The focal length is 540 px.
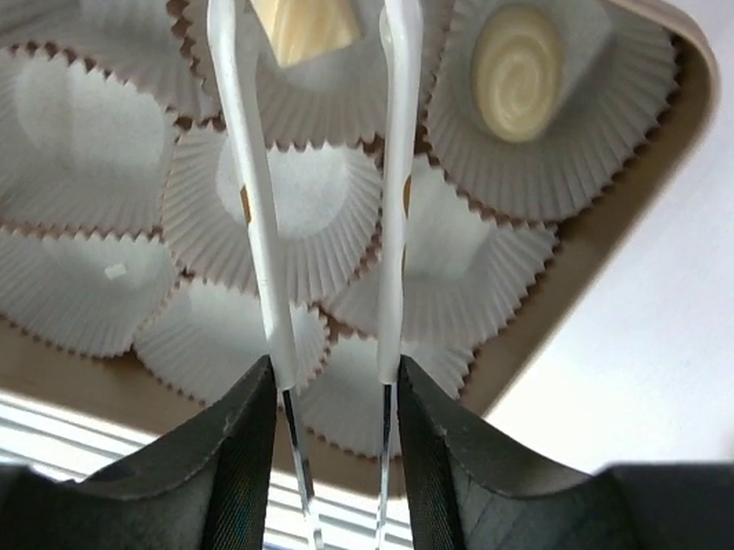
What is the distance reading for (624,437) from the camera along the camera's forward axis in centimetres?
26.6

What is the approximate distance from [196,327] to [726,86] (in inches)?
8.11

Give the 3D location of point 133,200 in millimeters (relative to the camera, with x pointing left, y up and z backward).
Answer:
(81, 26, -183)

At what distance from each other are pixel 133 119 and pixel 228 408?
0.416ft

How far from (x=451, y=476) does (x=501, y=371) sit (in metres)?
0.119

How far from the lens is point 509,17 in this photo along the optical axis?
0.155 m

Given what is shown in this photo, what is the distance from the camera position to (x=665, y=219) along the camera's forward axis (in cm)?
20.0

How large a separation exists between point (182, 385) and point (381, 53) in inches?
5.81

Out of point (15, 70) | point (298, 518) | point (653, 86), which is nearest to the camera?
point (653, 86)

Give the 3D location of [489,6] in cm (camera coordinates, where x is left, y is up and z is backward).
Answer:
(-3.5, 7.7, -15.7)

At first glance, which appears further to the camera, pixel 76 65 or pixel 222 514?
pixel 76 65

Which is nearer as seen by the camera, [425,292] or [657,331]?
[425,292]

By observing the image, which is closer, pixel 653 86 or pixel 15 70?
pixel 653 86

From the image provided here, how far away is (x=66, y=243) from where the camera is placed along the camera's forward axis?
21.2 centimetres

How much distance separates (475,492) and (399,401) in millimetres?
68

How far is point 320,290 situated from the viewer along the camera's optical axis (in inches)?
7.48

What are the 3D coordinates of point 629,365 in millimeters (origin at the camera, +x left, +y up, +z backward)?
(-116, -40, -240)

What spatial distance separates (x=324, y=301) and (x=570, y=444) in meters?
0.158

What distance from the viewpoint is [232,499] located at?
81 mm

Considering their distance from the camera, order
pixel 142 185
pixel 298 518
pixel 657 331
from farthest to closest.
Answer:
1. pixel 298 518
2. pixel 657 331
3. pixel 142 185

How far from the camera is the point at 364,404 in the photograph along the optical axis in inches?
8.91

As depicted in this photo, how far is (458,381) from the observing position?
0.686 feet

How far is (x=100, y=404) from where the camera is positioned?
0.197 meters
